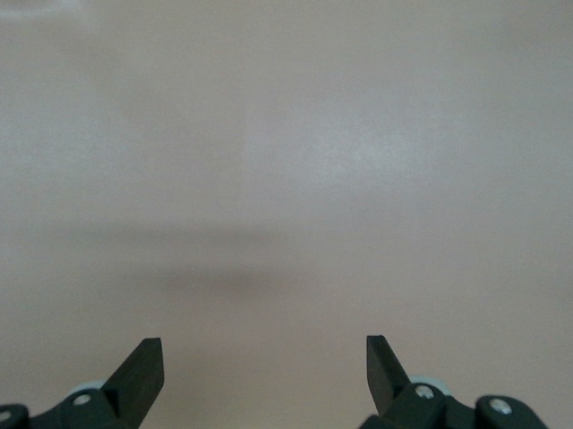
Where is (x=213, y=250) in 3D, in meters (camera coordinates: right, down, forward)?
(-0.137, 0.063, 0.632)

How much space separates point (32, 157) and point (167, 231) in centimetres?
27.0

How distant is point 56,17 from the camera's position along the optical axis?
1.945 ft

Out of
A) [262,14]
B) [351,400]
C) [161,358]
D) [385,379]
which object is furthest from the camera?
[351,400]

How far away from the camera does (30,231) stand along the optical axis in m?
0.62

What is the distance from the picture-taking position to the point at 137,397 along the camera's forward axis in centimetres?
12.7

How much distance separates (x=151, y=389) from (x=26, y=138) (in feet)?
2.15

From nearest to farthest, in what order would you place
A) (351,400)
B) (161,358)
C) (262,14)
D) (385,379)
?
(385,379), (161,358), (262,14), (351,400)

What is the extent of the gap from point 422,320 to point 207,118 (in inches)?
21.02

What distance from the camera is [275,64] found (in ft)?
1.96

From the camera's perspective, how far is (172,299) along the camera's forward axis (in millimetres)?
641

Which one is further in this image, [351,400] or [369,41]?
[351,400]

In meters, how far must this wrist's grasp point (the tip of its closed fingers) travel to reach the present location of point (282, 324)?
0.50

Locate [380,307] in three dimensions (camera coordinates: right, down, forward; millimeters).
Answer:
(169, 168, 635)

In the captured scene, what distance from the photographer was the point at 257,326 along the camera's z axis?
646 mm

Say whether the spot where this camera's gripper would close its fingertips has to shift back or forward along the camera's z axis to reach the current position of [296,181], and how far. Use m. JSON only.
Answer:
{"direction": "forward", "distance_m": 0.454}

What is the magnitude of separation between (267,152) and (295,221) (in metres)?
0.13

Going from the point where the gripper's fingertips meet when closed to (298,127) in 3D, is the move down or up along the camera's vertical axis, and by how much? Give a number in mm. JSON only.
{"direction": "up", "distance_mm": 215}

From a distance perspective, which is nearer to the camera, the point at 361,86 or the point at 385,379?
the point at 385,379

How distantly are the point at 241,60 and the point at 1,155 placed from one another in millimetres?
458

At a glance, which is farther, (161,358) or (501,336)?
(501,336)

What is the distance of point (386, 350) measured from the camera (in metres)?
0.13

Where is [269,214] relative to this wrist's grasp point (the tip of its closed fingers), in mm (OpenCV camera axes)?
(-23, -61, 461)

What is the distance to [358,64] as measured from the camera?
0.59 metres

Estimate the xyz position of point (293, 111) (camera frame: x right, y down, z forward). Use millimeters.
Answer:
(8, -183, 605)

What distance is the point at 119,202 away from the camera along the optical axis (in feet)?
2.03

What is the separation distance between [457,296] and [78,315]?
2.300 feet
